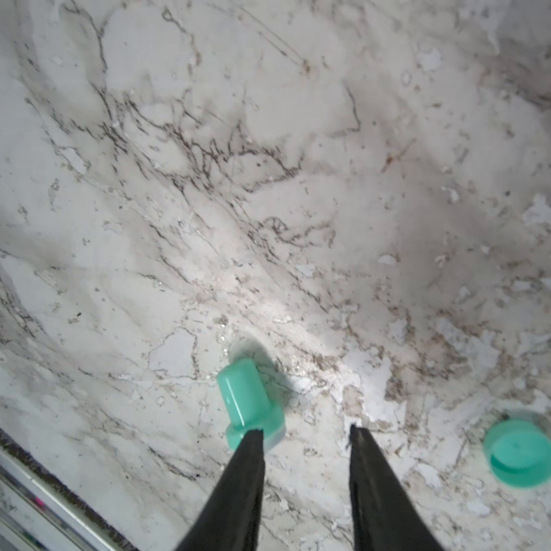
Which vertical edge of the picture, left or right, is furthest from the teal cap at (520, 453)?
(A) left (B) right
A
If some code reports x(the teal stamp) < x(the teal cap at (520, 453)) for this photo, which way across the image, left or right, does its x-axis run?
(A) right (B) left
A
